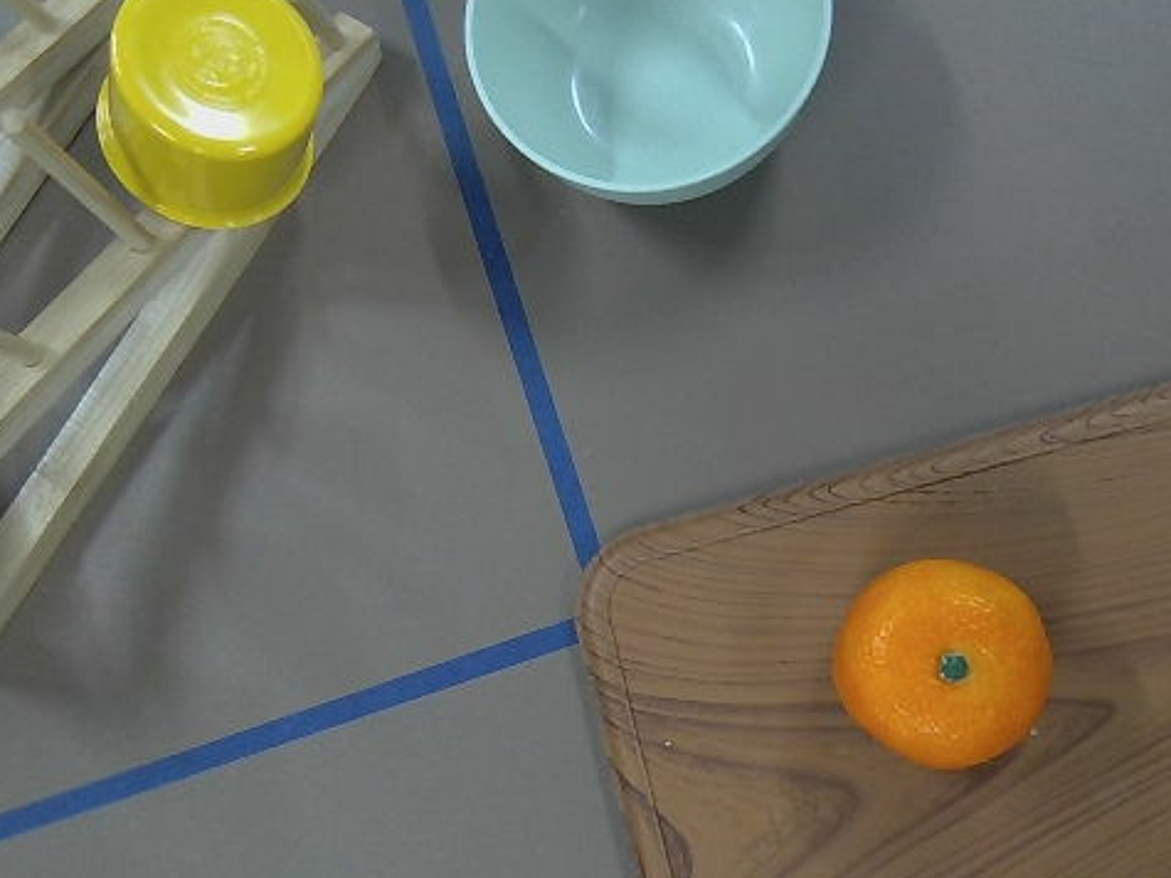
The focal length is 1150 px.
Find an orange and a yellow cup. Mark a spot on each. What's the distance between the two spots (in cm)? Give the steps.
Orange: pixel (940, 644), depth ≈ 36.5 cm
Yellow cup: pixel (213, 90), depth ≈ 37.3 cm
Difference in the image plane ≈ 29.6 cm
Depth difference = 37.3 − 36.5 = 0.8 cm
Total distance = √(difference in the image plane² + depth difference²) = √(29.6² + 0.8²) = 29.6 cm
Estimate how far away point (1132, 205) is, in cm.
44.7
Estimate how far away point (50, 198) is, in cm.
48.8
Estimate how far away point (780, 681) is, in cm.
41.9
